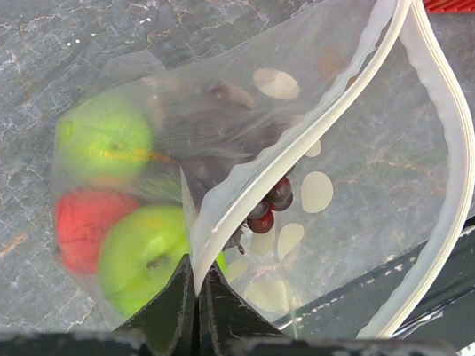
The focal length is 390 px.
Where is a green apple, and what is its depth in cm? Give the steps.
Pixel: (104, 133)
Opposite edges: (61, 158), (147, 123)
Size in the image = √((147 − 61)² + (158 − 123)²) = 93 px
Actual size ≈ 7.2 cm
Depth = focal length × actual size ÷ size in the image = 390 × 7.2 ÷ 93 = 30.2 cm
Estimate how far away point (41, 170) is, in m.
0.309
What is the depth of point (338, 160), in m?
0.355
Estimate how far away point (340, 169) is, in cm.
35.6
